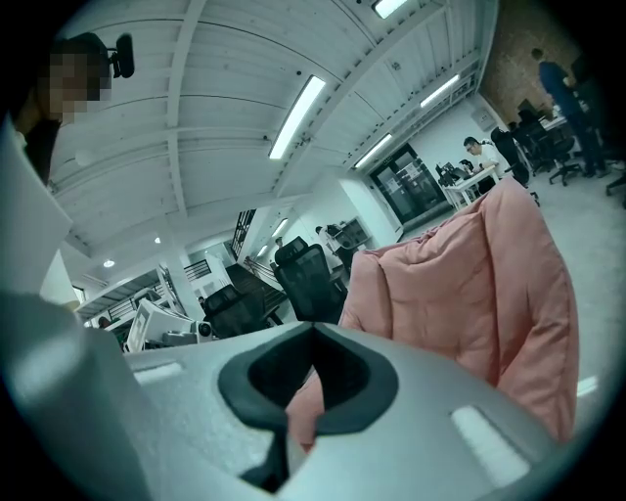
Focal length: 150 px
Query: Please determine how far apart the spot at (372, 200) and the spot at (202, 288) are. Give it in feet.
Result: 20.5 feet
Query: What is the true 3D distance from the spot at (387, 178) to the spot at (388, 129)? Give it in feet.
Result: 6.5 feet
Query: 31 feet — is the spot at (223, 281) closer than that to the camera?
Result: yes
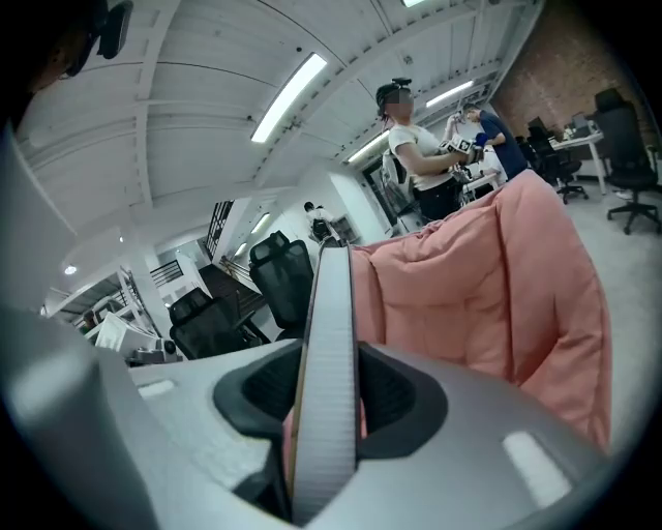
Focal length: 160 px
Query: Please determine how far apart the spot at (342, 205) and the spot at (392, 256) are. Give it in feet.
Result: 10.7 feet
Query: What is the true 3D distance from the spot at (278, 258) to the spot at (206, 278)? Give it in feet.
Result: 17.4 feet
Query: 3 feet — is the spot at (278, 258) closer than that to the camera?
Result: no
